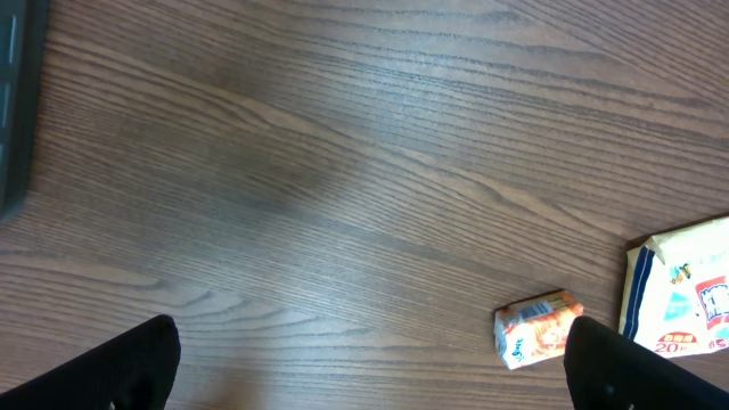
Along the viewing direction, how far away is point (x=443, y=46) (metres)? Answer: It's 0.269 m away.
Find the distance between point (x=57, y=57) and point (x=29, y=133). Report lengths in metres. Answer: It's about 0.056 m.
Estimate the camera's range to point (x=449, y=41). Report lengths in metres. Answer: Point (x=449, y=41) sits about 0.268 m away.
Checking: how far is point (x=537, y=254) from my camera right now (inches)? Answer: 13.2 in.
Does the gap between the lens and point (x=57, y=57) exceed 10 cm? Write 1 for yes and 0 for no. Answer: 1
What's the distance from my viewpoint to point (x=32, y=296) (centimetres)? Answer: I'd estimate 29.3 cm.
